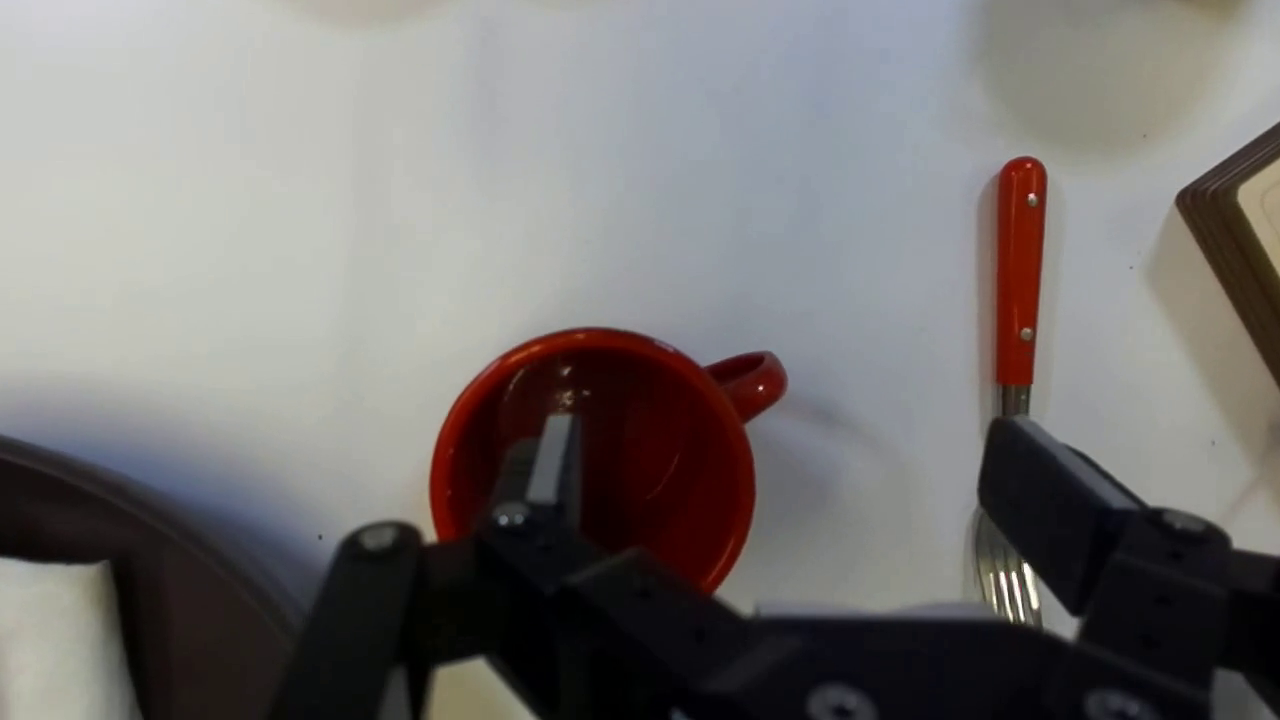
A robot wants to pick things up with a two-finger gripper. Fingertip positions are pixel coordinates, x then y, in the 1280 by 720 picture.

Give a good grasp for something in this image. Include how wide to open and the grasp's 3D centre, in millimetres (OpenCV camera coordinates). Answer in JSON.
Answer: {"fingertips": [[964, 287], [1054, 283]], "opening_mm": 36, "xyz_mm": [145, -30, 287]}

